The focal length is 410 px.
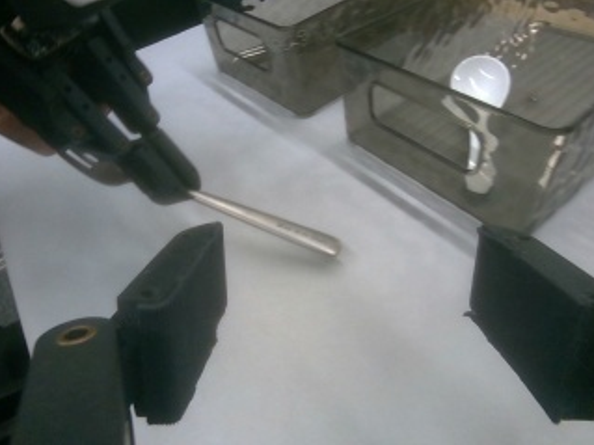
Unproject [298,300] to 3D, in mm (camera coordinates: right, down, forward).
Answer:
(1, 43, 222)

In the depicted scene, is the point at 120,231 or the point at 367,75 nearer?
the point at 367,75

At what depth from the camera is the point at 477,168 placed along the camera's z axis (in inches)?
8.43

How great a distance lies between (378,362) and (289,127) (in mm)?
209

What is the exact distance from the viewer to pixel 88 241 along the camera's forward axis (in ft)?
0.92

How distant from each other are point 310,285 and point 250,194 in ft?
0.30

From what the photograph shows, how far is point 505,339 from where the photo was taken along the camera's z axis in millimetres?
85

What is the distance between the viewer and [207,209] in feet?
0.93

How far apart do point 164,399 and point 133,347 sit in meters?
0.01

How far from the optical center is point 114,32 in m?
0.21

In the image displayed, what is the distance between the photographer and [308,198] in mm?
275

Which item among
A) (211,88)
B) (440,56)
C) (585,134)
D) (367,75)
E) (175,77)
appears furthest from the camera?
(175,77)

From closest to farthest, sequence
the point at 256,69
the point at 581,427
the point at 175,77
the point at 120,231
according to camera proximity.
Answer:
the point at 581,427
the point at 120,231
the point at 256,69
the point at 175,77

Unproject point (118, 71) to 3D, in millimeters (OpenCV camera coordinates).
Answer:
(-95, -80, 217)

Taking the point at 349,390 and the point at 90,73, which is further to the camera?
the point at 90,73

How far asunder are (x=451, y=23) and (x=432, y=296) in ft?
0.76

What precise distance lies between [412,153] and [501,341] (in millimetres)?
184

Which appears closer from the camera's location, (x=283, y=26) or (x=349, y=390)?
(x=349, y=390)

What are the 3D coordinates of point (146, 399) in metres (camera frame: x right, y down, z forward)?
(-0.026, 0.030, 0.069)

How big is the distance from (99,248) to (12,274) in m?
0.06

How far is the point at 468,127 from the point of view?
20.4 cm

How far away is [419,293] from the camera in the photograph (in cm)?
21.3

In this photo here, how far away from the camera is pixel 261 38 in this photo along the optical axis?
0.31 meters
